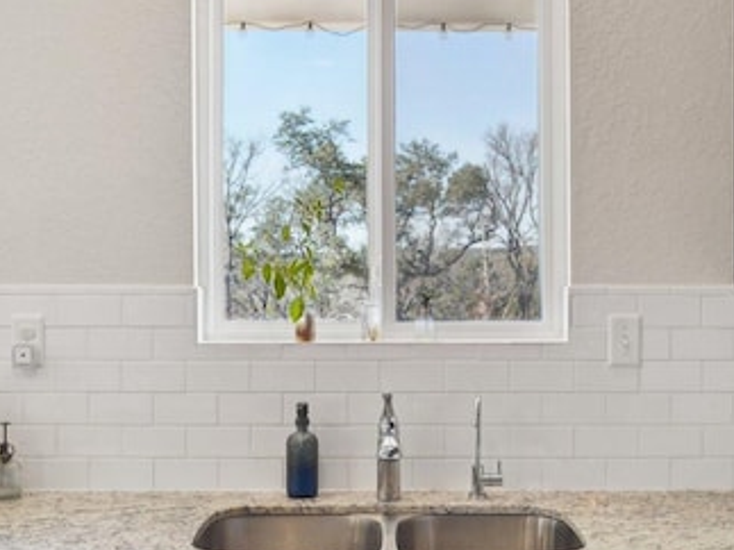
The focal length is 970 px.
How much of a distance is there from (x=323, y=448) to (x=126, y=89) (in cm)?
99

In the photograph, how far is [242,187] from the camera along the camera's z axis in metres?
2.48

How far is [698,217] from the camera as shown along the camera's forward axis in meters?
2.33

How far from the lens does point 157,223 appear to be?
7.78 ft

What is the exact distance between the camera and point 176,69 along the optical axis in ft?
7.76

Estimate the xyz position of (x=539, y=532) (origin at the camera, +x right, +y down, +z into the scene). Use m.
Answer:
(0.39, 0.58, 2.17)

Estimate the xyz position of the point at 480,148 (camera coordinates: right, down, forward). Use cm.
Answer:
(29, -32, 247)

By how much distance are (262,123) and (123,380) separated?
2.39 feet

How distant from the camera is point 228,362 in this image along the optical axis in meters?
2.35

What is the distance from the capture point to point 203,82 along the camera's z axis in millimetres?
2455

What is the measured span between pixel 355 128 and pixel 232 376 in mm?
696

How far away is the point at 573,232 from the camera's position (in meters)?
2.35

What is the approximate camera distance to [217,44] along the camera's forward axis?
2.47 m

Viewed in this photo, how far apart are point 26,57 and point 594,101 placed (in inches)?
54.3

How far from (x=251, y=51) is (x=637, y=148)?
1.00 metres

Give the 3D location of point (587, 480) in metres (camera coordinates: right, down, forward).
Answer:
(0.53, 0.49, 2.32)

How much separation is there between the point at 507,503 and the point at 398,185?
826mm

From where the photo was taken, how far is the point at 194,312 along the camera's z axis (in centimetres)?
236
